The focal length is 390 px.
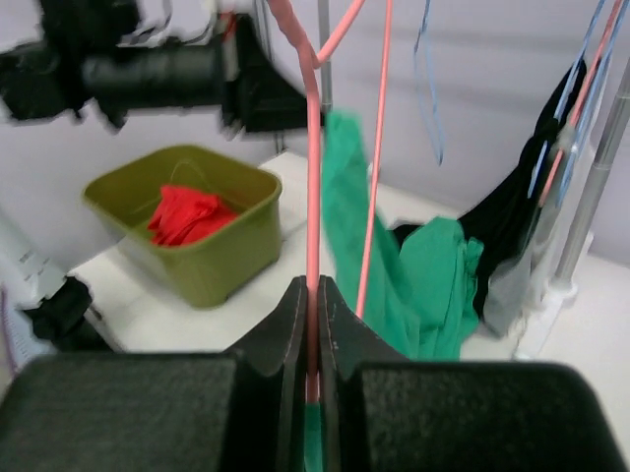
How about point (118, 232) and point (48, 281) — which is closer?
point (48, 281)

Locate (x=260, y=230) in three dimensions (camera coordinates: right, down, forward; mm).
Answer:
(-101, -19, 698)

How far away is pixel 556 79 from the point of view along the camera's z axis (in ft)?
2.180

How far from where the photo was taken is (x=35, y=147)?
2.489 feet

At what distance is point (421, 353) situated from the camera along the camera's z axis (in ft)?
1.913

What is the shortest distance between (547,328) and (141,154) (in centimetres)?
92.0

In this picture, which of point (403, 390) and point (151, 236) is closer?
point (403, 390)

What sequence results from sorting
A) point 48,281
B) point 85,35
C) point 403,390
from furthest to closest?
point 48,281 > point 85,35 > point 403,390

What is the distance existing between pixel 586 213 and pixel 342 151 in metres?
0.436

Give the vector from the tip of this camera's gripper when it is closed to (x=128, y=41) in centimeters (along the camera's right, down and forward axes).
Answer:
(-14.9, -17.7, 15.4)

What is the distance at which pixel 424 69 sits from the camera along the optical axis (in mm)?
812

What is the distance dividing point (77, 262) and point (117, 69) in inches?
29.53

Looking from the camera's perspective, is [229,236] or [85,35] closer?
[85,35]

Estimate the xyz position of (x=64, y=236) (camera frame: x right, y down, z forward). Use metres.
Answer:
(-0.569, -0.011, 0.861)

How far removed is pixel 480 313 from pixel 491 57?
1.562 feet

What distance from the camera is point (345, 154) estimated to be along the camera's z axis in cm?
33.4

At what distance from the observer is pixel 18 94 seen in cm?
30.8

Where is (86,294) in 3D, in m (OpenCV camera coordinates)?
(-0.358, 0.083, 0.593)

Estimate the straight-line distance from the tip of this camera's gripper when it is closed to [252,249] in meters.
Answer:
0.569

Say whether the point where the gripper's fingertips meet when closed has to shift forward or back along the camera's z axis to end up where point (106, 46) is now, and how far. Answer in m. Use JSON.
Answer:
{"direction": "forward", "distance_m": 0.150}

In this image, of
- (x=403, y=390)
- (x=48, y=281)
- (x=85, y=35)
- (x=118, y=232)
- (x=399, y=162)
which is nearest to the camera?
(x=403, y=390)

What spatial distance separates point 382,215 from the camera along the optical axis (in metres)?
0.898

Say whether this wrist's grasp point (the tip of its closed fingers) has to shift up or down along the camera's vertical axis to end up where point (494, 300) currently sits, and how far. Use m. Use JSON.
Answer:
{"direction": "down", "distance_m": 0.073}

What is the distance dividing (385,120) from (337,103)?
0.502 feet

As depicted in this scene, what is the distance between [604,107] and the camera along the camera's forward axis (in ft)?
1.779

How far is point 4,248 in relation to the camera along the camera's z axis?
48.7 cm

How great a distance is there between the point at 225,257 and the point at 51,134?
46.8 centimetres
